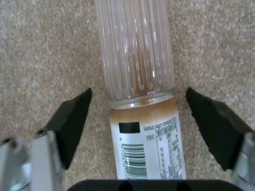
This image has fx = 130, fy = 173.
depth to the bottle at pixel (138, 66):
4 inches
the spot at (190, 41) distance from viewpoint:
5 inches
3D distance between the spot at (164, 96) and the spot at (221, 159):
2 inches
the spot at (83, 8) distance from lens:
6 inches
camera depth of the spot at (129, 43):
4 inches
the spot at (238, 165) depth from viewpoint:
3 inches
